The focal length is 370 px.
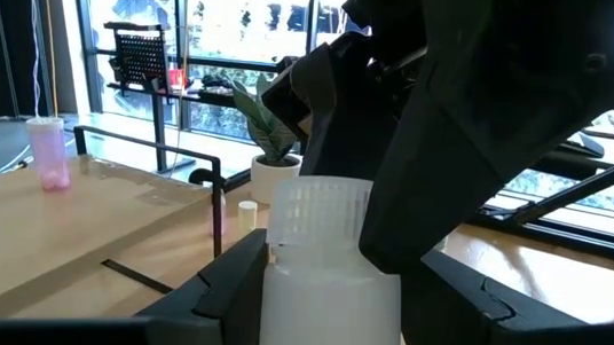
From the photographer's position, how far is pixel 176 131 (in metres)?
3.76

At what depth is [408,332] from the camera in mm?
91

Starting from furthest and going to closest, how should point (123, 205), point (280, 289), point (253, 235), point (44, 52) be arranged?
point (44, 52) → point (123, 205) → point (253, 235) → point (280, 289)

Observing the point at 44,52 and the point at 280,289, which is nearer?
the point at 280,289

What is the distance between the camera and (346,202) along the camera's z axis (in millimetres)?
87

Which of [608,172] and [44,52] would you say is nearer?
[608,172]

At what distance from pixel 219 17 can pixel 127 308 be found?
3.76 metres

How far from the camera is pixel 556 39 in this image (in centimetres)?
9.1

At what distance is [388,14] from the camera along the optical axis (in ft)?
0.46

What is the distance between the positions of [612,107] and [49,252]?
0.952 ft

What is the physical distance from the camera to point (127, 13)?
4010 mm

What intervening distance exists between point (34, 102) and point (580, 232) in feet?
16.47

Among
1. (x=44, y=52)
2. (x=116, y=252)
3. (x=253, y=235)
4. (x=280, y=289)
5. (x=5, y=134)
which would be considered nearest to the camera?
(x=280, y=289)

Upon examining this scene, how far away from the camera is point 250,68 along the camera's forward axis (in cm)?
370.6

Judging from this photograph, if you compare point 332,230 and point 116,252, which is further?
point 116,252

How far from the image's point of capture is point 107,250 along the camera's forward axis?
0.823ft

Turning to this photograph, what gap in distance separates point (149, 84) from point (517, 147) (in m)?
2.68

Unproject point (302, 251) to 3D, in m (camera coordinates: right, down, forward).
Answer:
(-0.001, 0.018, 0.084)

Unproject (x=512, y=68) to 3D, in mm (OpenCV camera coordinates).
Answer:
(51, -26, 94)

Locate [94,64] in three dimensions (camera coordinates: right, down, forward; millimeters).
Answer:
(-2558, -1294, 4405)

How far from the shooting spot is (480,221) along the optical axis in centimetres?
66.7

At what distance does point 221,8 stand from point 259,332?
13.170 ft

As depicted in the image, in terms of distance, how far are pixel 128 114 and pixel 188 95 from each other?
7.992 feet
